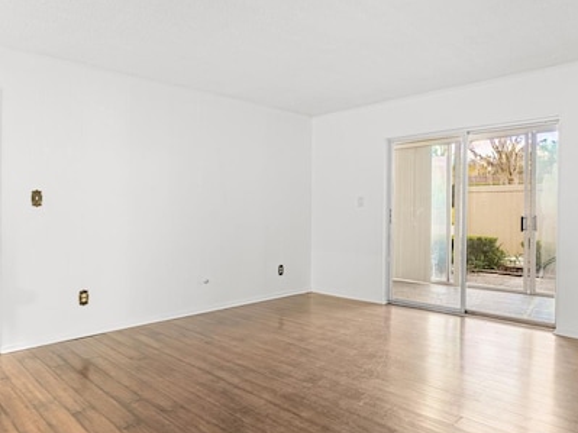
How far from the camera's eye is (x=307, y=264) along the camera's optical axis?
6545 mm

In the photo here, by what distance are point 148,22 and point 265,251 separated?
3366 millimetres

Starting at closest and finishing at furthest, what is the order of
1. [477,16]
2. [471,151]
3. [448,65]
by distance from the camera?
[477,16]
[448,65]
[471,151]

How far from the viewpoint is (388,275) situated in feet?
18.8

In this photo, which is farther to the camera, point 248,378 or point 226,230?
point 226,230

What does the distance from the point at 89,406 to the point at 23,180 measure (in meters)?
2.20

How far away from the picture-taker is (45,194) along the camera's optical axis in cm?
396

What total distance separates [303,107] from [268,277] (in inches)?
93.8

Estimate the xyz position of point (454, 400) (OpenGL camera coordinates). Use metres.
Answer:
(1.06, -1.18, -2.74)

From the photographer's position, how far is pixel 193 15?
10.2ft

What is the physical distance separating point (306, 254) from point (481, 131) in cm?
293

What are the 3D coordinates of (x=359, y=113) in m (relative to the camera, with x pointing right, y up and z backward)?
(0.98, 1.41, -5.98)

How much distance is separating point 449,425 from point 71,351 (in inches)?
121

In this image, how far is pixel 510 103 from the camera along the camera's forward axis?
4566 mm

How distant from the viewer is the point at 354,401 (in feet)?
8.94

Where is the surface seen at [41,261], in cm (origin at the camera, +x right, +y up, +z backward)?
(-225, -41, -393)

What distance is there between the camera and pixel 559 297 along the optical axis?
4223mm

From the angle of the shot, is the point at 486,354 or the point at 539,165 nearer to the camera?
the point at 486,354

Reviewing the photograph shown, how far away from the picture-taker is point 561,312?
420 cm

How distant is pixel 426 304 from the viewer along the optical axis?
5.39m

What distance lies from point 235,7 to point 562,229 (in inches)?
143

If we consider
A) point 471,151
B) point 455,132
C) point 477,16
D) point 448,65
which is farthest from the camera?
point 471,151

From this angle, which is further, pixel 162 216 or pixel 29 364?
pixel 162 216
